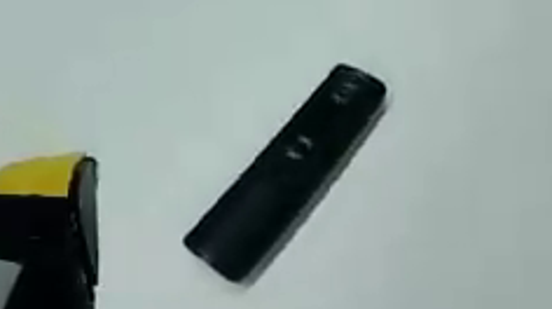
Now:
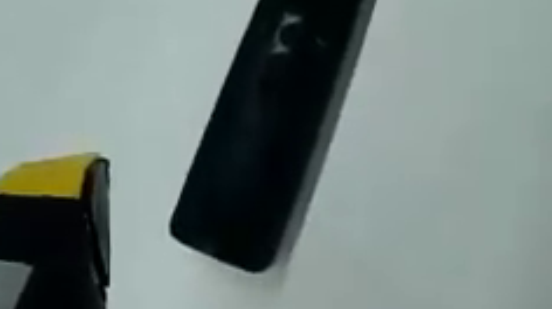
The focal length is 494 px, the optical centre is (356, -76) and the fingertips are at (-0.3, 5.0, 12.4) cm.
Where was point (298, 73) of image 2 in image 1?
[296, 178]
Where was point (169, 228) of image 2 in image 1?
[183, 240]
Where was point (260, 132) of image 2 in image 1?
[263, 200]
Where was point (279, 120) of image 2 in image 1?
[275, 198]
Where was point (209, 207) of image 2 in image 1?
[214, 234]
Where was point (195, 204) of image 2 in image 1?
[206, 231]
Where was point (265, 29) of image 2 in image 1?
[284, 142]
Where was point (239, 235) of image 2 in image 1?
[231, 256]
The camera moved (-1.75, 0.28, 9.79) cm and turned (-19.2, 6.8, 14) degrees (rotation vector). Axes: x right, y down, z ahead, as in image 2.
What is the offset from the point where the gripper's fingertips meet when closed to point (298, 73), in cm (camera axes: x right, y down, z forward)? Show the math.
Same point in image 1: (296, 178)
Lens distortion: too large to triangulate
Depth ≈ 16.4 cm
Right of the camera ≈ -2.0 cm
Down from the camera ≈ 5.1 cm
From the fingertips = (right, down, depth) - fingertips = (-2.0, 5.1, 16.4) - (-0.3, 5.0, 12.4) = (-1.7, 0.1, 4.0) cm
Between the fingers? no
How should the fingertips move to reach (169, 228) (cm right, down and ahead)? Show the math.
Same point in image 1: (183, 240)
Lens distortion: too large to triangulate
Depth ≈ 13.5 cm
Right of the camera ≈ -6.3 cm
Down from the camera ≈ 10.2 cm
From the fingertips = (right, down, depth) - fingertips = (-6.3, 10.2, 13.5) - (-0.3, 5.0, 12.4) = (-6.0, 5.2, 1.1) cm
Between the fingers? no
